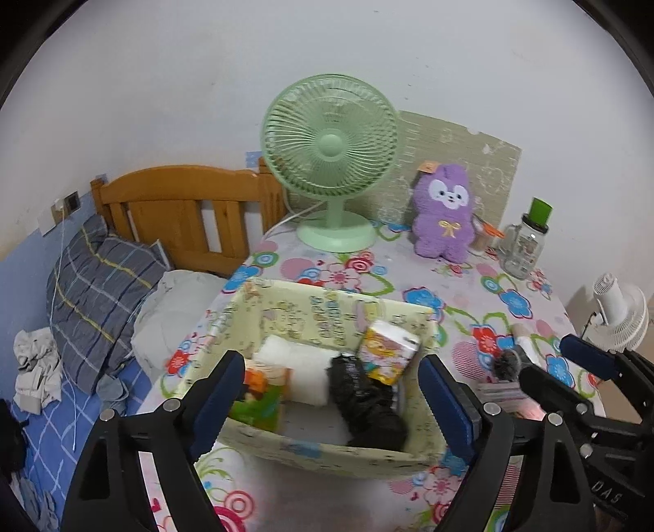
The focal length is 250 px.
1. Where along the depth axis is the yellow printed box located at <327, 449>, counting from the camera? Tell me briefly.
13.1 cm, roughly.
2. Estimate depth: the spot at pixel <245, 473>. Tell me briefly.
Roughly 18.1 cm.
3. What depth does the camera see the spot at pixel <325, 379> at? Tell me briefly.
Approximately 23.8 cm.
